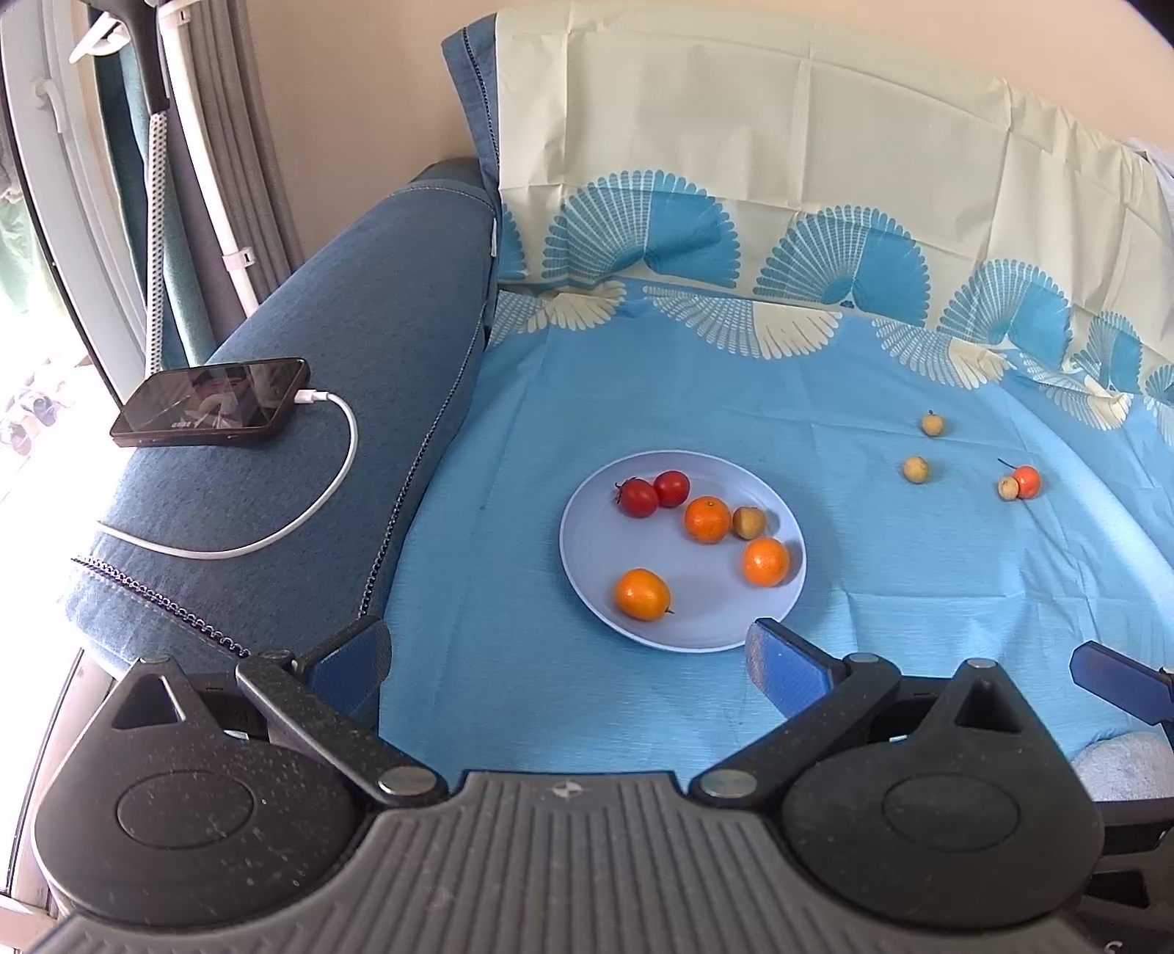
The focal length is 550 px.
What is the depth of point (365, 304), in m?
0.436
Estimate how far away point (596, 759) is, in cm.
32.5
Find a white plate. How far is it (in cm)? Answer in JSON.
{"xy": [601, 544], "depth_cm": 43.6}
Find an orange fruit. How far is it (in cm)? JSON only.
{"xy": [706, 518], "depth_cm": 42.7}
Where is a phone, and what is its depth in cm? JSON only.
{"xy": [238, 402], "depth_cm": 30.9}
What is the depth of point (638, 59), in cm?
51.1
